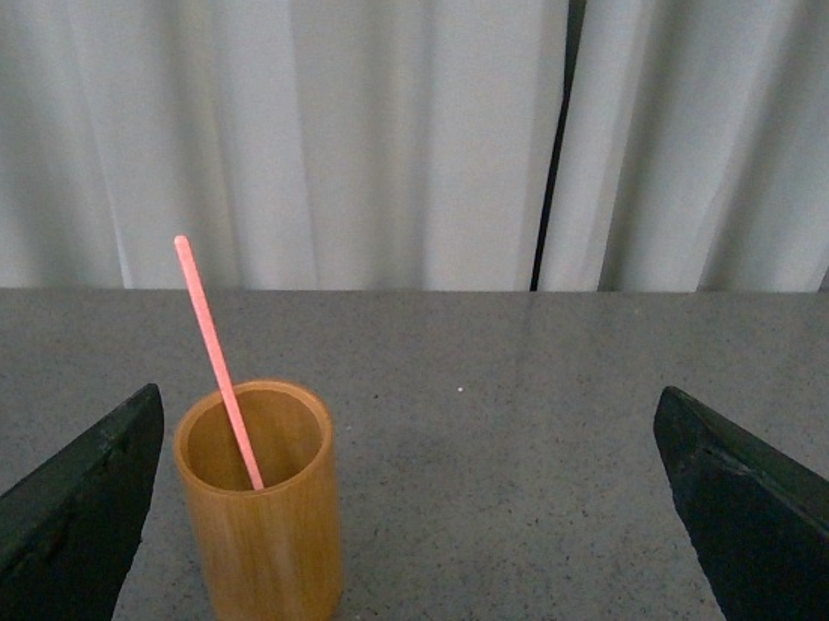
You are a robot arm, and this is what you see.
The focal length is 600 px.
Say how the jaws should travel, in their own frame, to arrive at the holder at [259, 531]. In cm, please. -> Left 4.8 centimetres, then down 16.5 centimetres, then forward 9.5 centimetres
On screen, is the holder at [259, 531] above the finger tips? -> No
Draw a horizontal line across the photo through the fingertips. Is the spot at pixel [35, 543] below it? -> Yes
